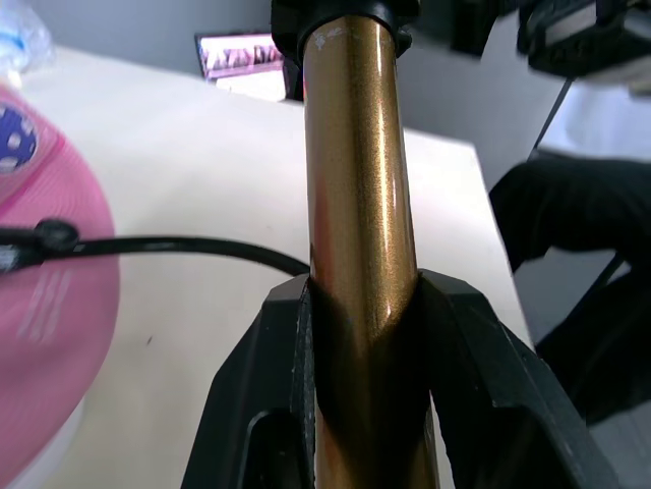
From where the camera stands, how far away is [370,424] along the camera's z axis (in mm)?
78

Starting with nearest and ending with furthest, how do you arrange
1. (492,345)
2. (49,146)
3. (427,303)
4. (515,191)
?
1. (492,345)
2. (427,303)
3. (49,146)
4. (515,191)

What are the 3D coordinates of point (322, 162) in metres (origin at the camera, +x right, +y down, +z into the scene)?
(0.000, -0.020, 0.096)

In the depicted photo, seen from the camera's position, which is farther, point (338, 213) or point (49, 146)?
point (49, 146)

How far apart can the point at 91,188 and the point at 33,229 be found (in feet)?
0.12

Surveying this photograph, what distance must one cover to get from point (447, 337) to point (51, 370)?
0.406 ft

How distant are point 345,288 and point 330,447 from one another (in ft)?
0.10

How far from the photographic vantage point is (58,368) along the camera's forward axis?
0.13 meters

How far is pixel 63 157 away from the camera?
158mm

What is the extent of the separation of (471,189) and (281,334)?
443 millimetres

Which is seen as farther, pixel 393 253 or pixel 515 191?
pixel 515 191

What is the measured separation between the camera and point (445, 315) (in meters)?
0.07

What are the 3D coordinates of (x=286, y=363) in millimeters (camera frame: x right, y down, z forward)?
(-6, 18, 63)

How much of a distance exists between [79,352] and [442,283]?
124 mm

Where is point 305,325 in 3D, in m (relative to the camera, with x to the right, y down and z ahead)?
(-0.004, 0.015, 0.075)

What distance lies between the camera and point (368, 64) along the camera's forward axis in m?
0.10

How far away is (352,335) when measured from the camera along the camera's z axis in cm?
8.2

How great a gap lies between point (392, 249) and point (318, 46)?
0.181 ft

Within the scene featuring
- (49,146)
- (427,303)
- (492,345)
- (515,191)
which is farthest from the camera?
(515,191)

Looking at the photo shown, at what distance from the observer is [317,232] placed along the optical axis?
0.306 ft

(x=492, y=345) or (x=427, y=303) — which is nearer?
(x=492, y=345)

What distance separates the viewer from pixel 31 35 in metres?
0.59

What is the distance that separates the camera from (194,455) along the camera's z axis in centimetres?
5.6
